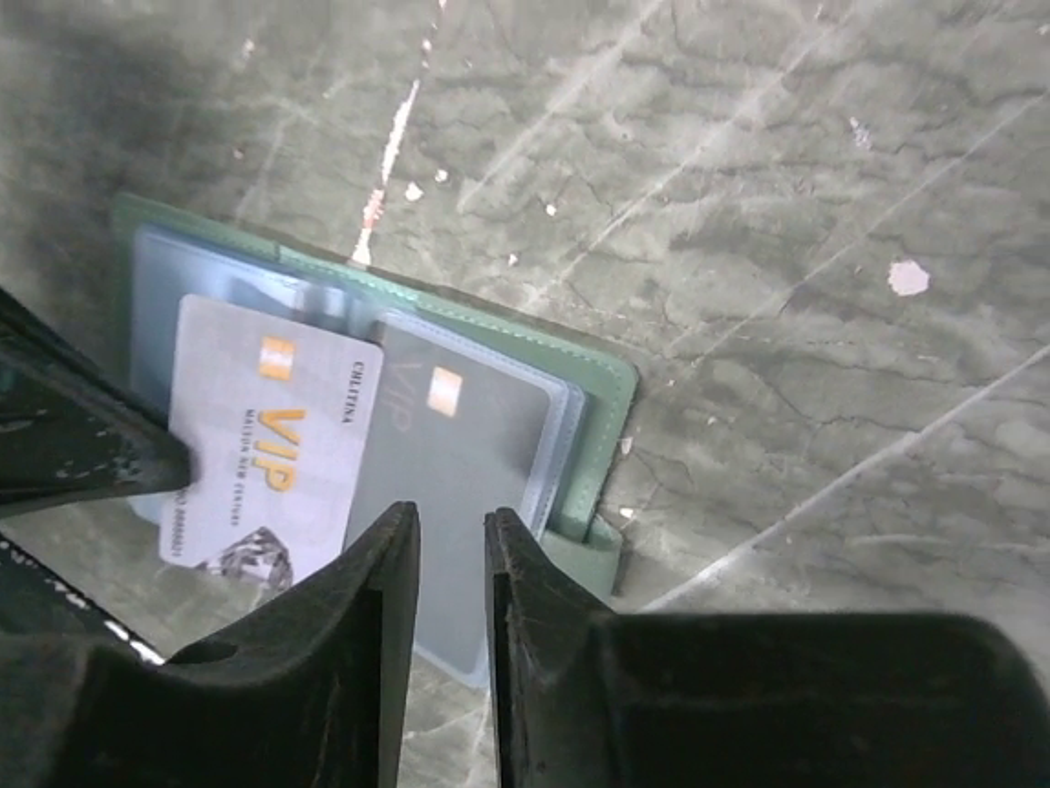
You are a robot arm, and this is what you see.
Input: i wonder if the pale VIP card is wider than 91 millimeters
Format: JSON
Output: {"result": false}
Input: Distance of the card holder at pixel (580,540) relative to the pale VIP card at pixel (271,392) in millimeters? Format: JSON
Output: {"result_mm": 90}
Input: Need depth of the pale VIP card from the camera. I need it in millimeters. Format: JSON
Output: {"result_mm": 192}
